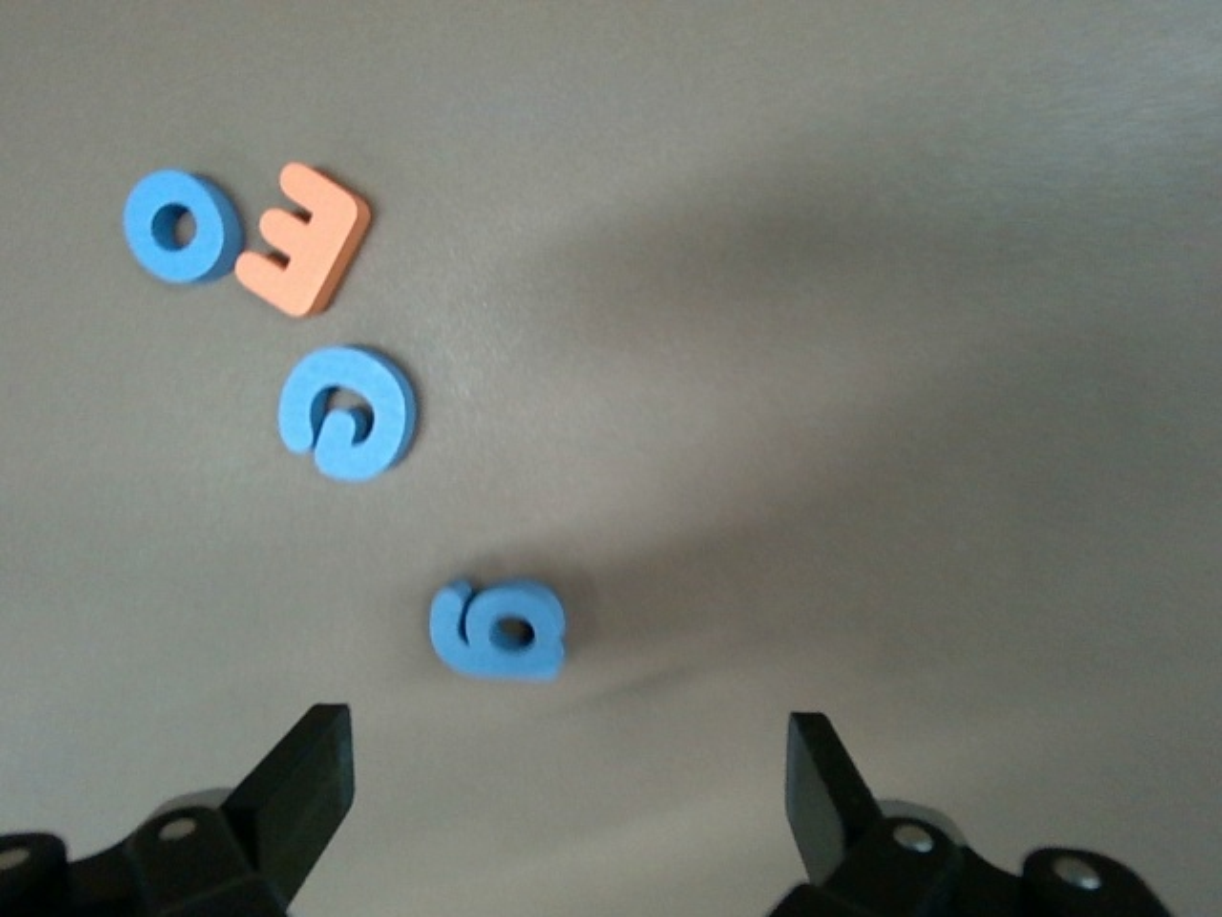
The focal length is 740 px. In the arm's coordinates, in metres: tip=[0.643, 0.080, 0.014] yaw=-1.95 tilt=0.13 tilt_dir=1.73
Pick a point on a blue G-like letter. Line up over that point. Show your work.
Blue G-like letter: pixel (346, 411)
Spot straight below the gripper: (580, 716)
Error right in the picture: about -0.051 m
Error up in the picture: about 0.074 m
Picture right, in the arm's axes = (cos(yaw), sin(yaw)) = (cos(-1.95), sin(-1.95)) = (-0.370, -0.929)
Picture up, in the arm's axes = (-sin(yaw), cos(yaw)) = (0.929, -0.370)
Move = error right * picture right + error up * picture up = -0.051 * (-0.370, -0.929) + 0.074 * (0.929, -0.370) = (0.088, 0.020) m
New position = tip + move = (0.643, 0.080) + (0.088, 0.020) = (0.731, 0.100) m
Distance to move = sqrt(0.088^2 + 0.020^2) = 0.090 m
Lined up before the move (within 0.02 m)? 0.090 >= 0.02, so no
